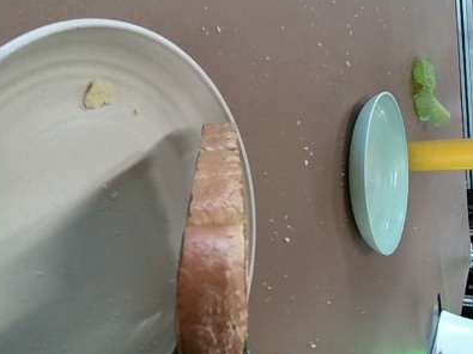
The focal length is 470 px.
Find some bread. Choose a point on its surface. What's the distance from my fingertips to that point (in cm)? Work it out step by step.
Where the fingertips would meet: pixel (214, 340), depth ≈ 16.4 cm
Bread: pixel (211, 291), depth ≈ 11.9 cm
Ahead = object depth - fingertip depth = 11.9 - 16.4 = -4.5 cm
Right of the fingertips ≈ 0.2 cm
Down from the fingertips ≈ -3.0 cm
Distance = √(ahead² + right² + down²) = √((-4.5)² + 0.2² + (-3.0)²) = 5.4 cm
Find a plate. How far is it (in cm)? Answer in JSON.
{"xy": [32, 220], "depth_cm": 19.0}
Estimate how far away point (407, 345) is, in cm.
75.5
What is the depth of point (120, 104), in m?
0.231
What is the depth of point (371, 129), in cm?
56.1
